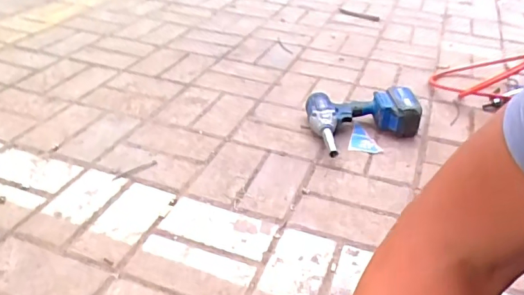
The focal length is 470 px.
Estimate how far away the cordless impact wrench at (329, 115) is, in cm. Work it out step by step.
Edge pixels: (307, 120), (422, 113)
Physical size parallel to the image plane ≈ 25.2 cm
Apparent size = √((422 − 307)² + (120 − 113)²) = 115 px
Distance from the camera = focal length × physical size / apparent size = 470 × 25.2 / 115 = 103.0 cm
